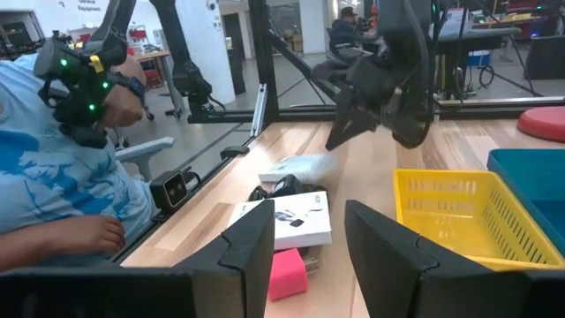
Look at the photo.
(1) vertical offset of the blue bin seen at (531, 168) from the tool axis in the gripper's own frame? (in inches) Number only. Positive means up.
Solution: -3.0
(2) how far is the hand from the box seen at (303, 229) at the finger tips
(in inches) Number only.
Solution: 7.7
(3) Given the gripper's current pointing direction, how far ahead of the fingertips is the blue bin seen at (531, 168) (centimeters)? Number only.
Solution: 23.5
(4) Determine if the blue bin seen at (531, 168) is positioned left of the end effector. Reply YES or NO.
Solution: NO
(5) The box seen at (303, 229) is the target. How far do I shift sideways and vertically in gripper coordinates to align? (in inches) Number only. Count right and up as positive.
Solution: 0.4, -4.5
